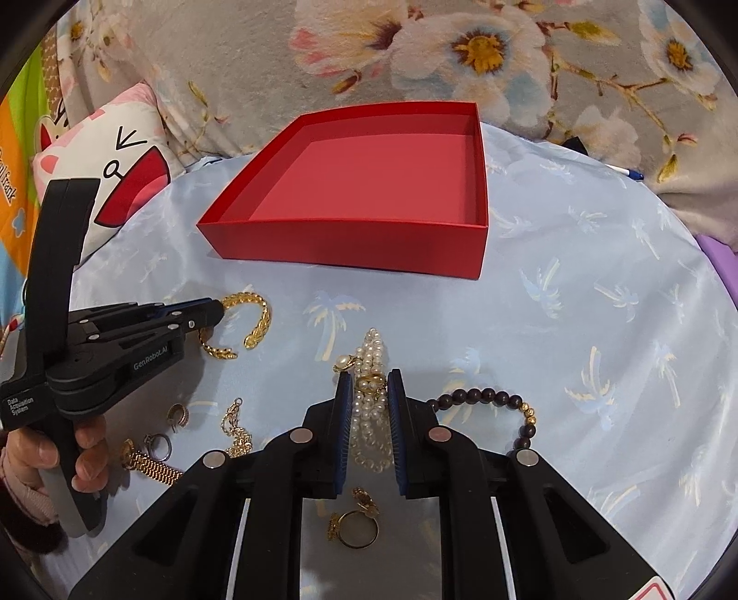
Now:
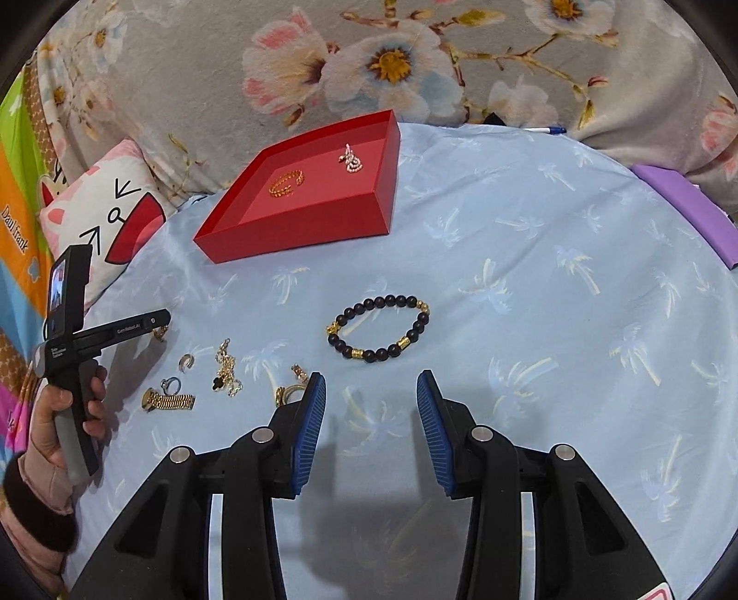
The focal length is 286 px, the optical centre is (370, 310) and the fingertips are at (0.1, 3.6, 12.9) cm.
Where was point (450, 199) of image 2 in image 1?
[546, 242]
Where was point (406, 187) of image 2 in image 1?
[491, 209]
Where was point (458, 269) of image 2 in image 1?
[564, 356]
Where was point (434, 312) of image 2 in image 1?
[540, 422]
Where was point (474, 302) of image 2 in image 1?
[584, 414]
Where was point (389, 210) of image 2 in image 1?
[483, 247]
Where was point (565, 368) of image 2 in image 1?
[645, 499]
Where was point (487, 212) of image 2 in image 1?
[587, 272]
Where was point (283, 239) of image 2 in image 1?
[325, 251]
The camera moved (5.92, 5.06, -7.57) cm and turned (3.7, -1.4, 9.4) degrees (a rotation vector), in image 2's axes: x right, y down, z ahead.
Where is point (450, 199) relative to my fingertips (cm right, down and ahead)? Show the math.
In image 1: (546, 242)
Lens distortion: too large to triangulate
Depth by eye ≈ 27.9 cm
Right of the camera ≈ 8.5 cm
Down from the camera ≈ -11.8 cm
Offset = (right, down, depth) - fingertips = (8.5, -11.8, 27.9) - (0.1, 3.6, 12.9) = (8.4, -15.4, 15.0) cm
Between the fingers? no
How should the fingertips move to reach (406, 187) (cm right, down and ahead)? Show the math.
In image 1: (491, 209)
Lens distortion: too large to triangulate
Depth by eye ≈ 31.6 cm
Right of the camera ≈ 4.2 cm
Down from the camera ≈ -14.6 cm
Offset = (right, down, depth) - fingertips = (4.2, -14.6, 31.6) - (0.1, 3.6, 12.9) = (4.1, -18.2, 18.7) cm
Between the fingers? no
